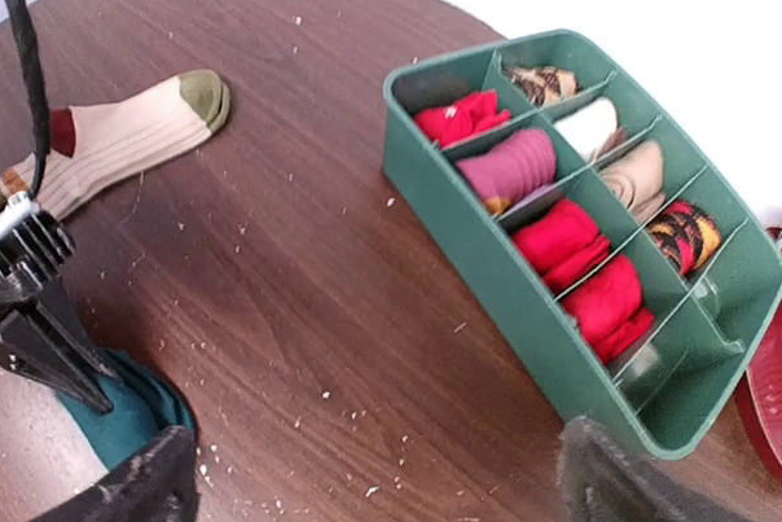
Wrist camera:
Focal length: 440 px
<question>Along the tool's pointing axis, how far past the tip is the beige striped fabric sock near [127, 137]?</question>
<answer>The beige striped fabric sock near [127, 137] is 0.264 metres ahead.</answer>
<question>Lateral offset direction of the beige striped fabric sock near [127, 137] relative to the TCP: left or right?</question>
<answer>Hmm, left.</answer>
<question>Along the direction of approach, how far does the dark teal fabric sock near [150, 404] lie ahead of the tips?</question>
<answer>0.100 metres ahead.</answer>
<question>How far left or right of the fingertips is the dark teal fabric sock near [150, 404]?</question>
<answer>Something like 0.135 metres to the left.</answer>
